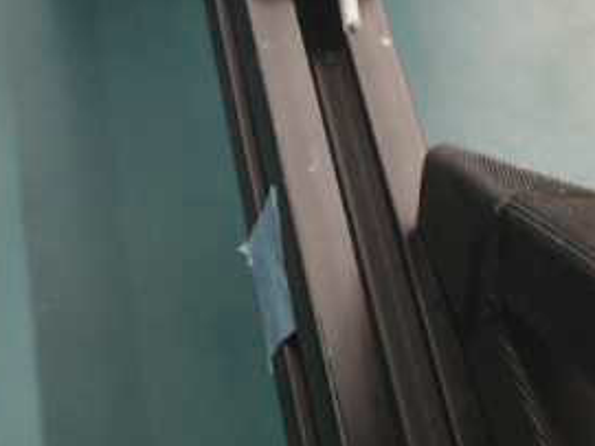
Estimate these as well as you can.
From the camera, the surface at (128,108) is more distant than the surface at (418,299) by 56 mm.
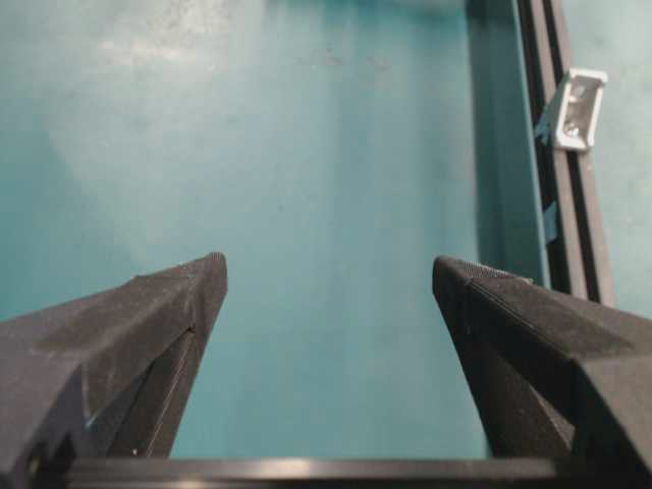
From the camera, the surface at (127,166) is more distant than the surface at (31,370) by 240 mm.
